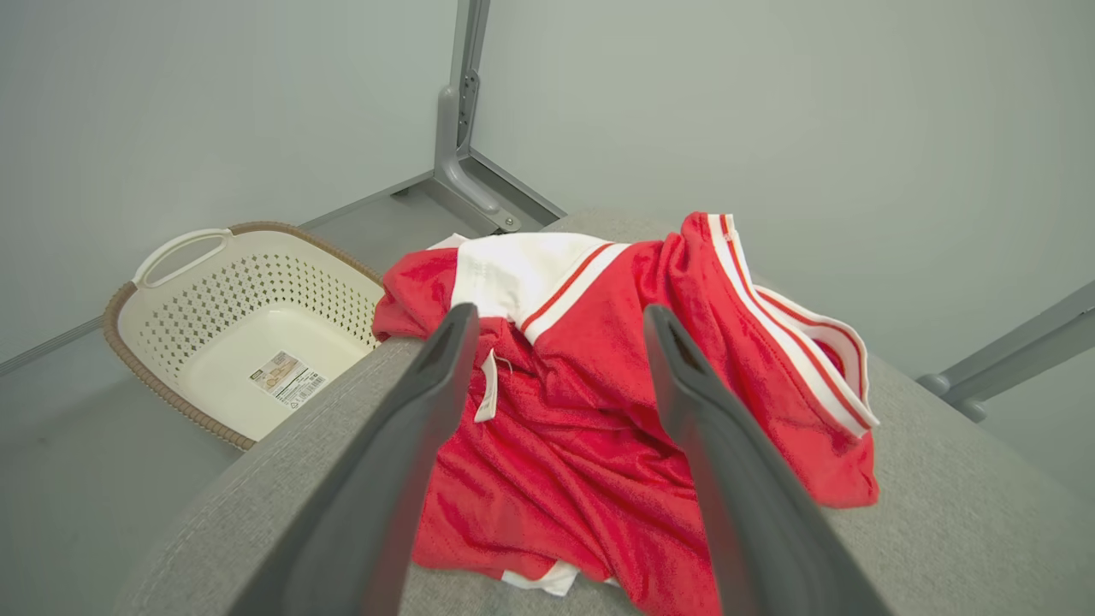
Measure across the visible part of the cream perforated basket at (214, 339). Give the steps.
Physical size: about 24.5 cm
Edges: (152, 390), (330, 246)
Size in pixels = sqrt((330 - 152)^2 + (390 - 246)^2) = 229 px
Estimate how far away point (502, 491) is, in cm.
19.7
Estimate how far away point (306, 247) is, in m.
0.562
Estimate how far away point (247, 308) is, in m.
0.598
